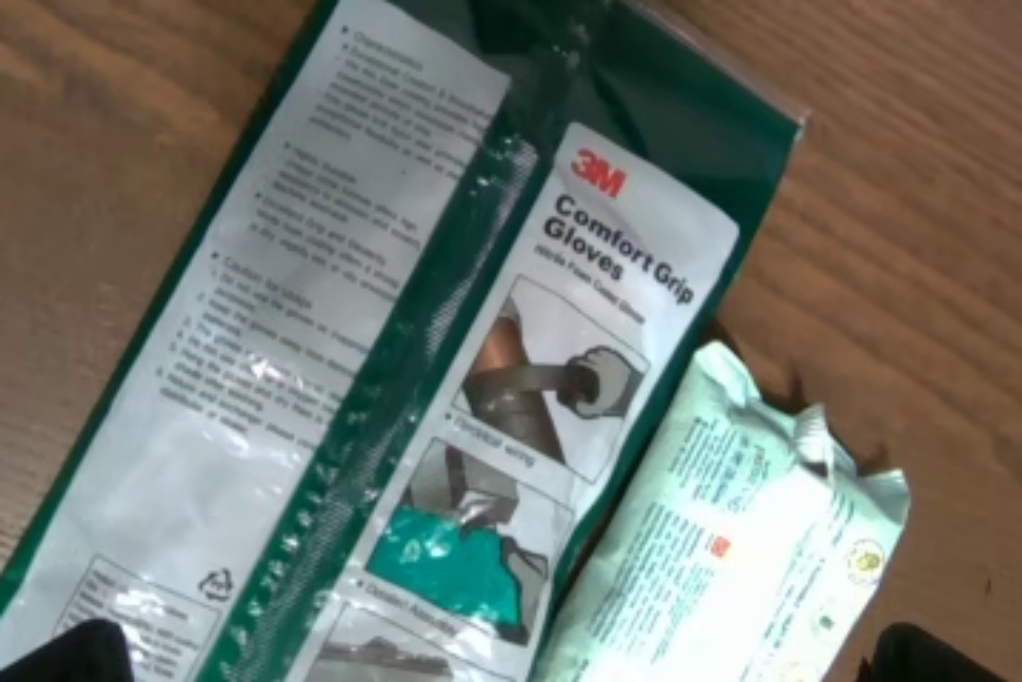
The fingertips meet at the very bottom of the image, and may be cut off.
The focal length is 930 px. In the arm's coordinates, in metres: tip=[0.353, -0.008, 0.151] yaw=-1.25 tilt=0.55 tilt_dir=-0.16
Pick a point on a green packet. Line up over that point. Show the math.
Green packet: at (378, 412)
Where the gripper would land: (327, 490)
Error right in the image ≈ 0.012 m
Error up in the image ≈ 0.020 m
Image right, in the arm's axes = (cos(yaw), sin(yaw)) = (cos(-1.25), sin(-1.25)) = (0.315, -0.949)
Image up, in the arm's axes = (-sin(yaw), cos(yaw)) = (0.949, 0.315)
Move = error right × image right + error up × image up = 0.012 × (0.315, -0.949) + 0.020 × (0.949, 0.315) = (0.023, -0.005) m
Target = tip + move = (0.353, -0.008) + (0.023, -0.005) = (0.376, -0.013) m
Length of the move = √(0.023² + (-0.005)²) = 0.024 m
Lined up already (within 0.02 m)? 0.024 ≥ 0.02, so no
